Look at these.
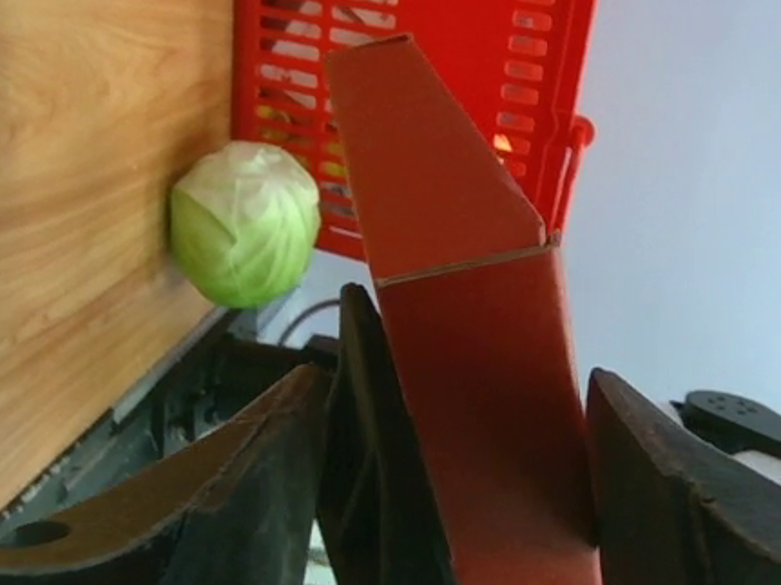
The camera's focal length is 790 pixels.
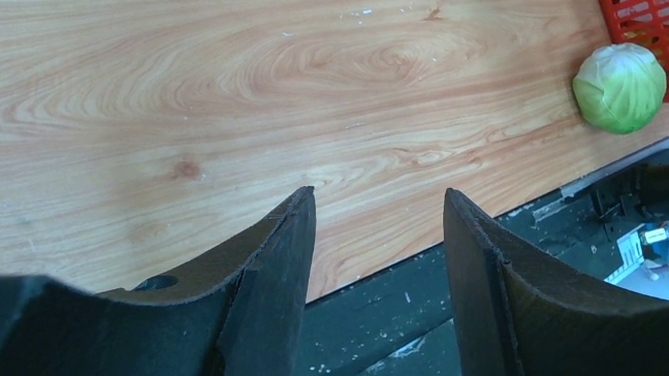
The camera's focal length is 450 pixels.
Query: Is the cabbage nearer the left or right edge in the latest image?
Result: right
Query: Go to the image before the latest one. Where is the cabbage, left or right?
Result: left
